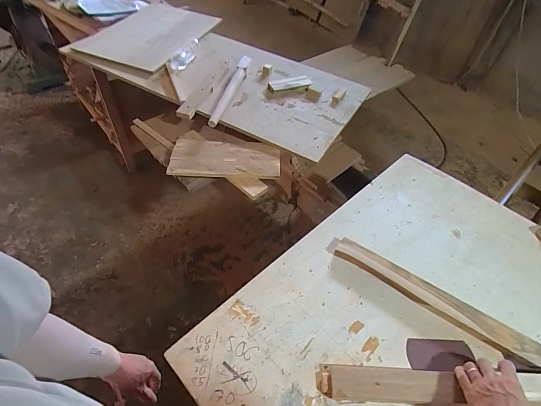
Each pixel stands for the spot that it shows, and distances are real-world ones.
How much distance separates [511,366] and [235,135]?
0.968 m

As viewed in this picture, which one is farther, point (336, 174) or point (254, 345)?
point (336, 174)

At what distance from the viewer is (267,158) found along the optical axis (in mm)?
1029

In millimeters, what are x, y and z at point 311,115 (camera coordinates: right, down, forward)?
(153, -328, 1182)

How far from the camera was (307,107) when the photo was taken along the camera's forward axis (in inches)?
47.43

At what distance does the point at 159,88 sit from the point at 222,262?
95.6 cm

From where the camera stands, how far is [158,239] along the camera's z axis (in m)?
1.848

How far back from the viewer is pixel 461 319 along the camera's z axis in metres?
0.604

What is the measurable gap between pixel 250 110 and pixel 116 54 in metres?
0.979

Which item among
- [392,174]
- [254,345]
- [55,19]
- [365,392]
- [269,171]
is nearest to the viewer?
[365,392]

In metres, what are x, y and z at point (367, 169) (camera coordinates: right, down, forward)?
(0.441, -0.151, 1.443)

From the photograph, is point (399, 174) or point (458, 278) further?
point (399, 174)

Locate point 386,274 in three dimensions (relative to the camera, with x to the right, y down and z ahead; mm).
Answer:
(242, 149, 660)

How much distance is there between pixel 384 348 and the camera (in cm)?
57.7

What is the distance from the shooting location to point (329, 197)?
134.5 cm

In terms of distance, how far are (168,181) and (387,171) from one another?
171.7cm

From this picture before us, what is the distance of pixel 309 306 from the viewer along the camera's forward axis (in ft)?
2.039

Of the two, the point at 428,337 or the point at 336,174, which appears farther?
the point at 336,174

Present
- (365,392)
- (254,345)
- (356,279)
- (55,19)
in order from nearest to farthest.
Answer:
(365,392), (254,345), (356,279), (55,19)

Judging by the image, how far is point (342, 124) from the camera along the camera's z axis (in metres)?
1.158

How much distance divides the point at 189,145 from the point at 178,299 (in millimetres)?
907

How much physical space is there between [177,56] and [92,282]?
1.218 metres

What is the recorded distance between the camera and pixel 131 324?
5.051ft
